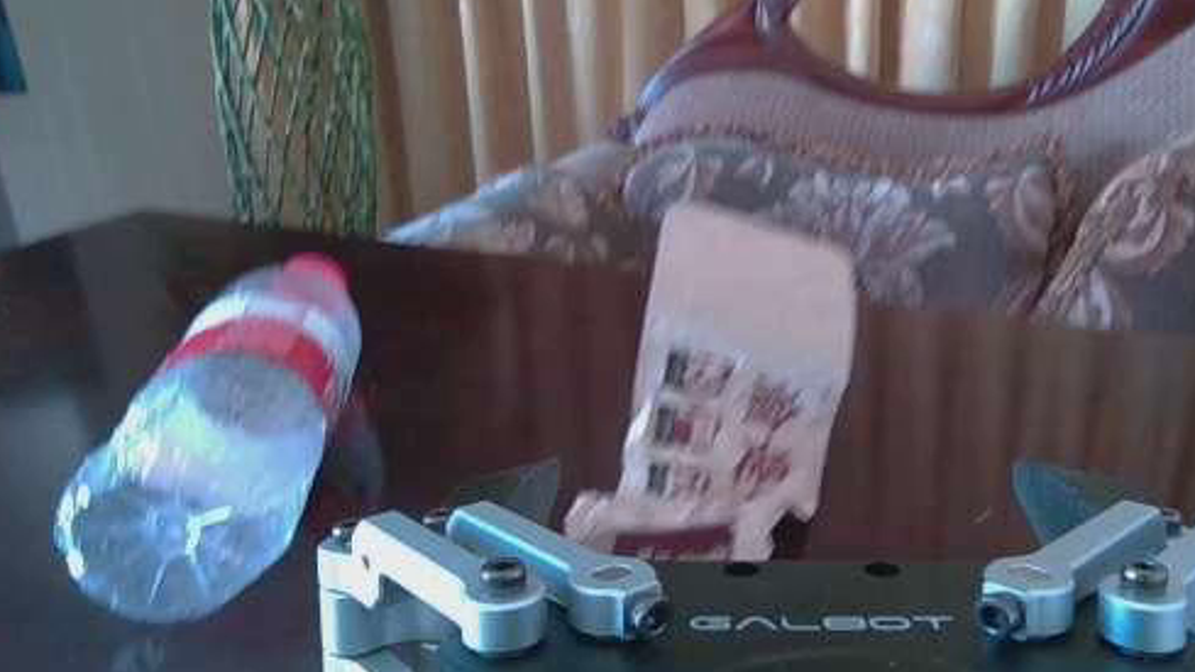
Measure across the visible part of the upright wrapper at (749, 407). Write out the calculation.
Physical size ~ 6.8 cm
Edges: (636, 370), (829, 433)
Apparent size = sqrt((829 - 636)**2 + (433 - 370)**2) = 203 px
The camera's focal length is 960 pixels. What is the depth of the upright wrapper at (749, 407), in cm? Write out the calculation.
Distance = focal length * physical size / apparent size = 960 * 6.8 / 203 = 32.2 cm
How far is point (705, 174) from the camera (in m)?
1.503
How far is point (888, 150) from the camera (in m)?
1.547
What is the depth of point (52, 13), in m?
2.262
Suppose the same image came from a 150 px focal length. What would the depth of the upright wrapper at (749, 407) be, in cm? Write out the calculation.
Distance = focal length * physical size / apparent size = 150 * 6.8 / 203 = 5.0 cm
